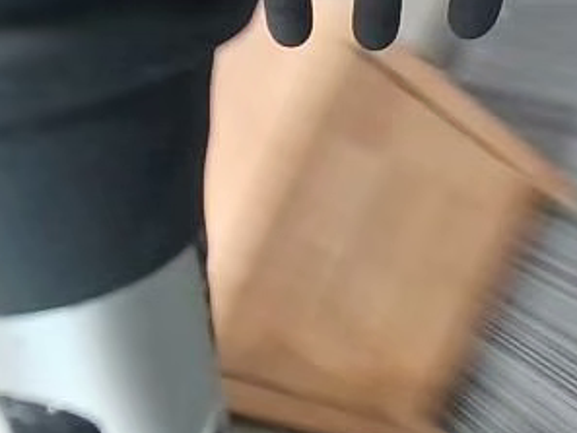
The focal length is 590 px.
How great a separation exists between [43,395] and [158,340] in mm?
18

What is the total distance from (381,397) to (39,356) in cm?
69.8

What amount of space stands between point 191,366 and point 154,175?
59 mm

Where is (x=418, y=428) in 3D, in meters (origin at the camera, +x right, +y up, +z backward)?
(0.170, -0.273, -0.774)

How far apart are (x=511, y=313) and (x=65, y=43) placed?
758mm

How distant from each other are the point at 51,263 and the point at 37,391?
0.025 meters

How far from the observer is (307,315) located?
0.654m

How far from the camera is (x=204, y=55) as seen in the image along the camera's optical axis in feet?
0.228

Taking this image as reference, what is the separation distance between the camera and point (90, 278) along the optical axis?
8.4cm

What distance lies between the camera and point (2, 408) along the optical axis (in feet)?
0.320

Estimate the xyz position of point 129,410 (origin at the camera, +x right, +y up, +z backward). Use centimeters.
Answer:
(-2.5, -3.1, -9.8)

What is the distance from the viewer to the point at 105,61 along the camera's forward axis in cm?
6.3

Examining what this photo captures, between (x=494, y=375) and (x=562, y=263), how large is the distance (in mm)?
167

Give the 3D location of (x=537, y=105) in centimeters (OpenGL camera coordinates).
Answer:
(34.5, 15.4, -78.3)

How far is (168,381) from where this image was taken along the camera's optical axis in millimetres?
110

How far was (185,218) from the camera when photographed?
93 millimetres

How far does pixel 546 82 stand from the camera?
0.779m

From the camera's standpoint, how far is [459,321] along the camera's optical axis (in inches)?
29.58
